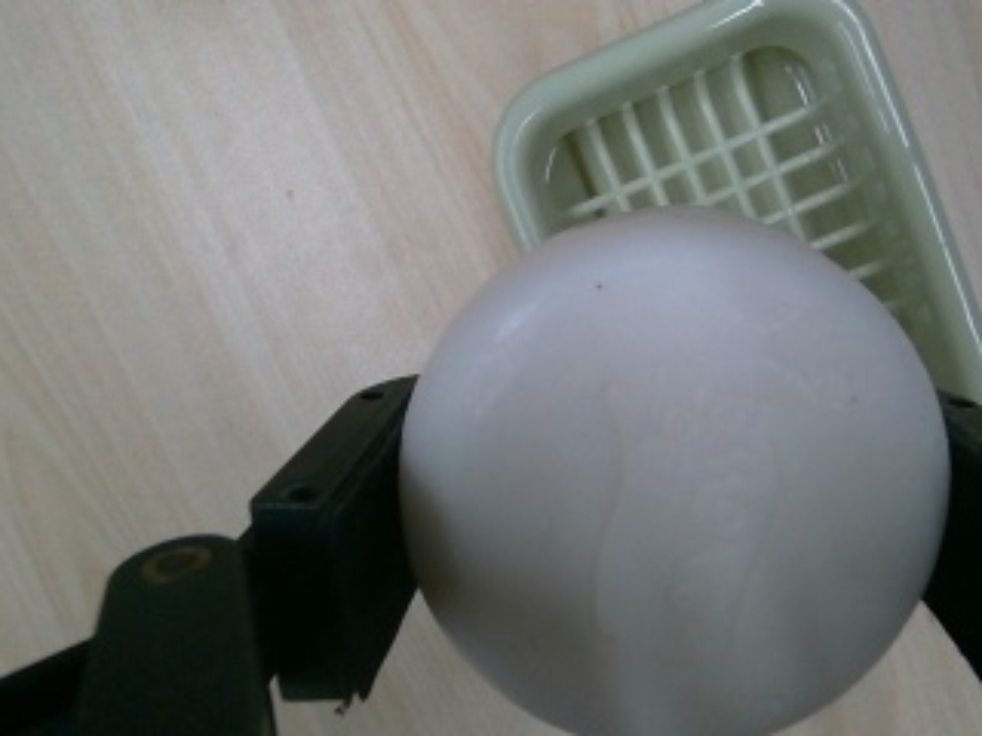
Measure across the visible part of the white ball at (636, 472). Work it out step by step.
Real size ≈ 6.1 cm
Opposite edges: (403, 472), (946, 472)
Size in pixels = 946 - 403 = 543 px
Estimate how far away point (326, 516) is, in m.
0.065
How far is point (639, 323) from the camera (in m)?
0.067
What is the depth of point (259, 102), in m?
0.172
